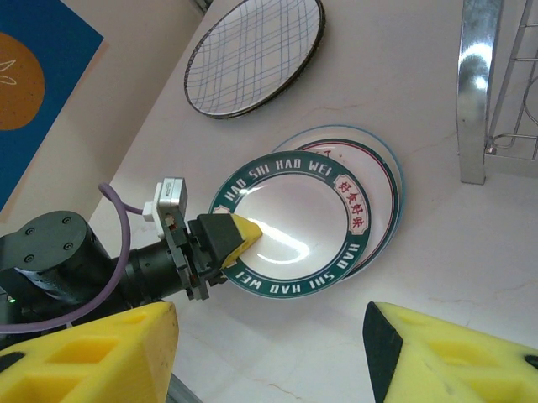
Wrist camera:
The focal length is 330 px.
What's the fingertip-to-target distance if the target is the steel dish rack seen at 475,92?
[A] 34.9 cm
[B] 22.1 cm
[B] 22.1 cm

